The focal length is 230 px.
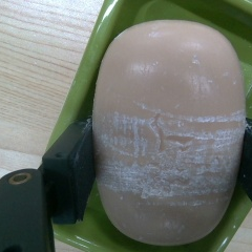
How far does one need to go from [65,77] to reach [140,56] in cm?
7.2

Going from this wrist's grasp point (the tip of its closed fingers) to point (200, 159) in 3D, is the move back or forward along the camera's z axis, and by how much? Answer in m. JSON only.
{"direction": "back", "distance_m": 0.038}

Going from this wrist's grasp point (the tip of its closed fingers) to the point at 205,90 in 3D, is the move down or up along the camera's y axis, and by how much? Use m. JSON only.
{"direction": "up", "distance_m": 0.017}

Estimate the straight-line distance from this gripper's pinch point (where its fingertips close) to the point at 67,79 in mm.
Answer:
65

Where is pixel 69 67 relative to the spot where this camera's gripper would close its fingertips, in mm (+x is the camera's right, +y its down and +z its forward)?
(-52, -38, 18)

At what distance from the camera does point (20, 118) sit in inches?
5.47

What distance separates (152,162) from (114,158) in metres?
0.013

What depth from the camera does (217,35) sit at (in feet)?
0.235

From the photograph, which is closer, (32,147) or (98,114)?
(98,114)

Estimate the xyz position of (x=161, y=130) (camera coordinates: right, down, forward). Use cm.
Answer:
(1.1, 0.1, 7.1)

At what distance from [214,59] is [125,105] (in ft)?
0.103

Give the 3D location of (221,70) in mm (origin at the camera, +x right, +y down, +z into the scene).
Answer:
(30, -17, 69)

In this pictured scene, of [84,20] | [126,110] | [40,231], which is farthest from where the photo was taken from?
[84,20]

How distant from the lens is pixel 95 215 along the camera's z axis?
0.413 ft

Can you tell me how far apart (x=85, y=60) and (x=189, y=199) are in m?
0.062

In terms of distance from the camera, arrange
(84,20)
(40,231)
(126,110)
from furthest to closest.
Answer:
1. (84,20)
2. (126,110)
3. (40,231)

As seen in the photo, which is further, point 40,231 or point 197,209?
point 197,209

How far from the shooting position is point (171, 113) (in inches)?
2.75

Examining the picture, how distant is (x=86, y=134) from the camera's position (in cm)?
8.1

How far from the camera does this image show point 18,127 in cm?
14.0

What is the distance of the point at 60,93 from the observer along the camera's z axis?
0.435 feet

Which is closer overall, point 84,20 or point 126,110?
point 126,110

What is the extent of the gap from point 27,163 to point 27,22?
0.262 feet

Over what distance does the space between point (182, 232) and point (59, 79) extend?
100 mm

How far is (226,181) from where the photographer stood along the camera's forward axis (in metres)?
0.078

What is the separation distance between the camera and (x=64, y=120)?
0.276 feet

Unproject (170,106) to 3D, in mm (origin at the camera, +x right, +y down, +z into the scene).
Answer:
(14, -6, 69)
